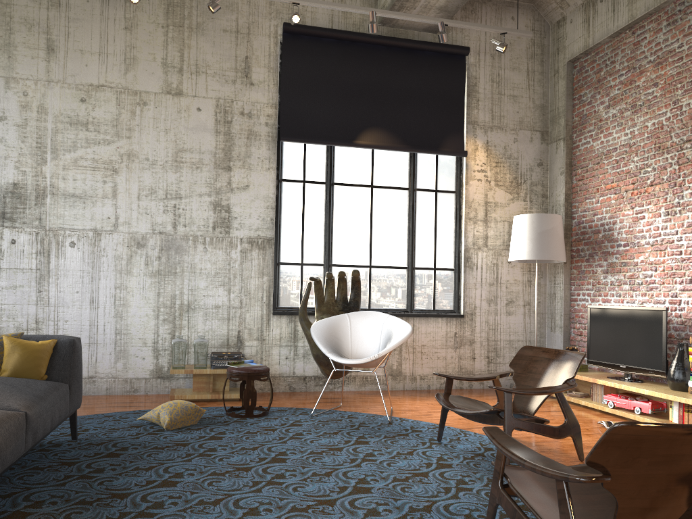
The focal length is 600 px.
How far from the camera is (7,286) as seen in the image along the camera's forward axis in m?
6.57

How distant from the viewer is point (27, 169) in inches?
261

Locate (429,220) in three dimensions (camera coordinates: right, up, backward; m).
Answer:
(1.10, 0.77, -7.92)

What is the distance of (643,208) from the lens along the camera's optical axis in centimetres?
664

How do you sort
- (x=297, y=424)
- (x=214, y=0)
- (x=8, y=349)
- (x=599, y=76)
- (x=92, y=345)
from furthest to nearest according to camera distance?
(x=599, y=76) → (x=92, y=345) → (x=214, y=0) → (x=297, y=424) → (x=8, y=349)

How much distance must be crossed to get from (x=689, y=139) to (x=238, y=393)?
5382 millimetres

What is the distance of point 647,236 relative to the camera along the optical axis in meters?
6.57

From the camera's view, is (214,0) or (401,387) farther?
(401,387)

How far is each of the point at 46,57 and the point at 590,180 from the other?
6598mm

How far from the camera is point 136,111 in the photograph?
22.8ft

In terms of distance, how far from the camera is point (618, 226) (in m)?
7.04

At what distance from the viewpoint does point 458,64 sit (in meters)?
7.90

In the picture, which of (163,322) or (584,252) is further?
(584,252)

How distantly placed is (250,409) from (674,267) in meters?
4.52

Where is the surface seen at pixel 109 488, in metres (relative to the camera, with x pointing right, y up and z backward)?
(-1.41, -1.25, -3.58)

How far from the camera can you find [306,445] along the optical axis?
4.70m

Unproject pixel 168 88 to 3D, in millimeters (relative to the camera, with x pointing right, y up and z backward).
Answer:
(-2083, 2238, -7032)

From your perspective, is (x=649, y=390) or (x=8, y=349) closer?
(x=8, y=349)

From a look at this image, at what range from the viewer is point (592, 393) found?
6.65 m

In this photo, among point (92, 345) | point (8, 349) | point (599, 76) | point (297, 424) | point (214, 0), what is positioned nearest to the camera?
point (8, 349)

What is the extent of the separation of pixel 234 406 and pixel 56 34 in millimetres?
4623

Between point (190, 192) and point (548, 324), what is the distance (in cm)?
499

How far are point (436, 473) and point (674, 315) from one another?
3.59 m
